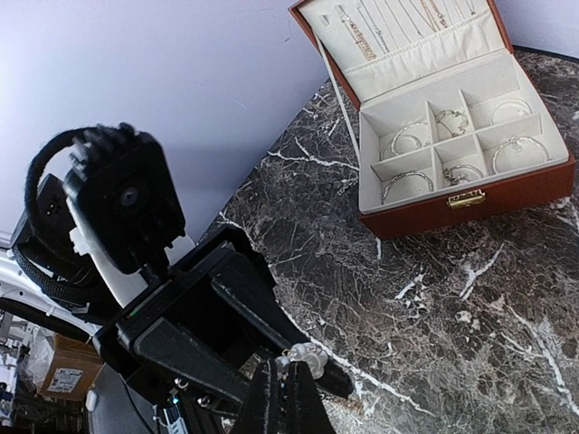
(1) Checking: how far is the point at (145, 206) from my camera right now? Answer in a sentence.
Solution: From where the picture was taken, the point at (145, 206) is about 105 millimeters away.
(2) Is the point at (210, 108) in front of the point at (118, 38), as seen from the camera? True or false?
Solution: false
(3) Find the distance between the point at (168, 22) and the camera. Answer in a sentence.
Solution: The distance between the lens and the point at (168, 22) is 478 millimeters.
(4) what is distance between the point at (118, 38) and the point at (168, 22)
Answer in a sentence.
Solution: From the point at (118, 38) to the point at (168, 22) it is 100 millimeters.
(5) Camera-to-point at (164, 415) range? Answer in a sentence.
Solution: The scene depth at the point at (164, 415) is 455 millimeters.
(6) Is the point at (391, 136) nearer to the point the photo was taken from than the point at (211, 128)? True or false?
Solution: true
